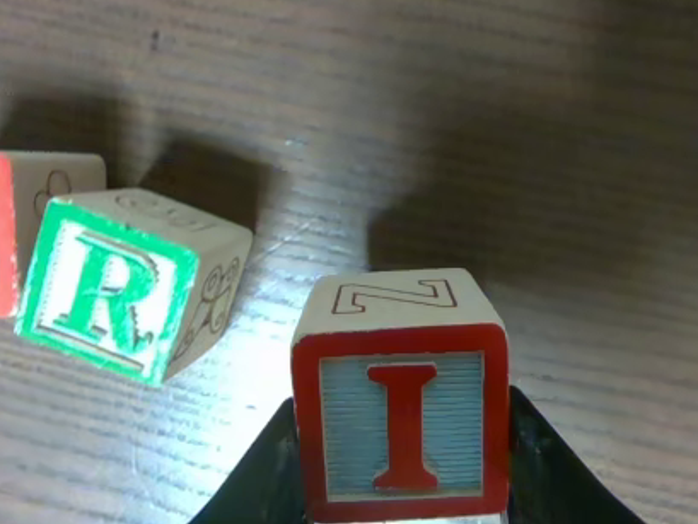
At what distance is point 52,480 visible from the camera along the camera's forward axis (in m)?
0.15

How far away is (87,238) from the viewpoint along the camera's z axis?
0.335 ft

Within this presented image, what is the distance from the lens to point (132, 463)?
14.4cm

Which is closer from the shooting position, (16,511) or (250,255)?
(250,255)

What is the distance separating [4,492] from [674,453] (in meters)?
0.17

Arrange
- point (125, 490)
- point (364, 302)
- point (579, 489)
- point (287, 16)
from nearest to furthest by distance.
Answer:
point (579, 489) → point (364, 302) → point (287, 16) → point (125, 490)

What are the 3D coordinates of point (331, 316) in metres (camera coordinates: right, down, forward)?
(-0.002, 0.008, 0.085)

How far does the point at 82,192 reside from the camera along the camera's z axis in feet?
0.40

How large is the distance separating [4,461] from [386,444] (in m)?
0.12

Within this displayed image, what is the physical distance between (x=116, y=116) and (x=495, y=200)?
0.287ft

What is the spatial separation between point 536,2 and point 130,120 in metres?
0.09

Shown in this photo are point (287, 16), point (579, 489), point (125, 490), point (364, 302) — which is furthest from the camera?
point (125, 490)

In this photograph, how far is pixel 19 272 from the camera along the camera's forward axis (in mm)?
106

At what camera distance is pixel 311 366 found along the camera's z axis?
79mm

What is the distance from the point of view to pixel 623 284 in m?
0.12

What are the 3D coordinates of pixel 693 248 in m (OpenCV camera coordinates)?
(0.075, -0.003, 0.114)

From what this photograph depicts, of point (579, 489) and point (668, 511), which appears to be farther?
point (668, 511)

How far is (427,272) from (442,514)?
0.137 ft

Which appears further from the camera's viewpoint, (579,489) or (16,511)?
(16,511)

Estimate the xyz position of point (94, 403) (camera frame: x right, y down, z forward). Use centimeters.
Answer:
(-6.2, 3.5, 14.3)

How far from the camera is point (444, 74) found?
116mm

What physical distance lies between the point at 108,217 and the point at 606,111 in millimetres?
101

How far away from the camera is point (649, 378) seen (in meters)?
0.12
